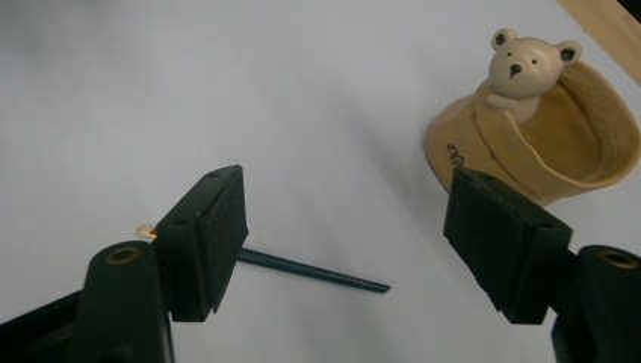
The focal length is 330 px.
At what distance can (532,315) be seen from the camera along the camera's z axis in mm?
71

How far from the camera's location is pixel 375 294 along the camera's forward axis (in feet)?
0.647

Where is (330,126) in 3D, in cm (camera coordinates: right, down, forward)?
(0.7, -3.8, 22.9)

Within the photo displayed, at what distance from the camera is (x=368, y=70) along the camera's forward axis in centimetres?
24.9

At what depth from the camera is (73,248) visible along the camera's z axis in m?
0.183

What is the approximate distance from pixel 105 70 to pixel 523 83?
24.8cm

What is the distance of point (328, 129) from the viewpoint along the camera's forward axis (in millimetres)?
229

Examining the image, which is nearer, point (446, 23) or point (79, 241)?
point (79, 241)

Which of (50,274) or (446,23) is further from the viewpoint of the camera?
(446,23)

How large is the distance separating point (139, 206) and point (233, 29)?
14.4 centimetres

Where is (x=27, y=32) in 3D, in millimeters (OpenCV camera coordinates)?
(-197, -100, 220)

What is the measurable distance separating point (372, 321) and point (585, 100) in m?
0.171

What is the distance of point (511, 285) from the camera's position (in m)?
0.072

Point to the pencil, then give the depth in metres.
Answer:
[318, 274], 0.193 metres

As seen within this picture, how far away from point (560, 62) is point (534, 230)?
10.8cm

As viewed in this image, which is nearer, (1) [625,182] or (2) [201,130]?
(2) [201,130]

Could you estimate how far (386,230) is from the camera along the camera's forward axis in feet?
0.691

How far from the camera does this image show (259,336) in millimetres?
182

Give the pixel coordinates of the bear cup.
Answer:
(528, 142)
